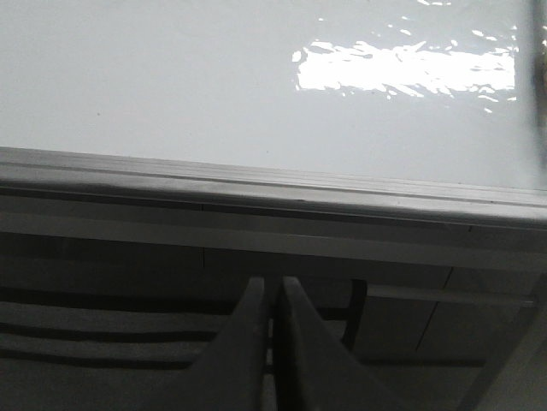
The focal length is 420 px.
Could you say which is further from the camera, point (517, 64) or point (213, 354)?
point (517, 64)

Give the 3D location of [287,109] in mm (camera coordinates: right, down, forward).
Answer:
(8, -46, 246)

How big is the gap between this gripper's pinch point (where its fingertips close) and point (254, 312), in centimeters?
2.6

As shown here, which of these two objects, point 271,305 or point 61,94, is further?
point 61,94

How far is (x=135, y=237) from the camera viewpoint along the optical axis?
0.918 ft

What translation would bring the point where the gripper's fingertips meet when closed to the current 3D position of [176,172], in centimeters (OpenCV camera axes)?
(-5.4, -4.2, 12.2)

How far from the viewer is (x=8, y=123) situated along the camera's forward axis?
241 mm

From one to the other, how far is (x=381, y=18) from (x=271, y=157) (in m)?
0.107

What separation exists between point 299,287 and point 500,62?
216 mm

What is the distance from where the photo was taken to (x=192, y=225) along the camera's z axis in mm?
255

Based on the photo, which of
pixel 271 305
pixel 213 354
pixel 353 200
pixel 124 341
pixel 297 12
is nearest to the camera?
pixel 213 354

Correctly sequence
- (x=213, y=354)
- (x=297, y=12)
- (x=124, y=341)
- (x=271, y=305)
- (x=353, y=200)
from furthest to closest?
(x=124, y=341) > (x=297, y=12) > (x=353, y=200) > (x=271, y=305) > (x=213, y=354)

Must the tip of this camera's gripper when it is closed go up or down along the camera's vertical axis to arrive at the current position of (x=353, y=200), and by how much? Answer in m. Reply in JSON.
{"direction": "up", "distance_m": 0.026}

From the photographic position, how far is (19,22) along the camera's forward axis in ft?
0.818

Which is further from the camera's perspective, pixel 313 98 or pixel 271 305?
pixel 313 98

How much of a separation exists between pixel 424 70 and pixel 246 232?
14.2 cm

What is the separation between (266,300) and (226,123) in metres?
0.162

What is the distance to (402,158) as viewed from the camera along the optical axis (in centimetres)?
24.3

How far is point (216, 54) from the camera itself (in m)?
0.250

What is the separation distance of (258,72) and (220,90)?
25 mm

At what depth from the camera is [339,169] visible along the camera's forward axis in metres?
0.242

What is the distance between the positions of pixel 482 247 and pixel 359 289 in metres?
0.116

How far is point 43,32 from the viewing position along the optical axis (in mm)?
249

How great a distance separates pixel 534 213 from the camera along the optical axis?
23.6 cm

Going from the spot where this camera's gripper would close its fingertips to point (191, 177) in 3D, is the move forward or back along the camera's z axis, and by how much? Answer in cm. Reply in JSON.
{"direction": "forward", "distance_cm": 12.1}

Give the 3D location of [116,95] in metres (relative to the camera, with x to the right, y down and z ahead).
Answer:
(-0.091, -0.054, 0.245)

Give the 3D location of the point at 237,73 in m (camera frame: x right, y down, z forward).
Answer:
(-0.022, -0.068, 0.248)
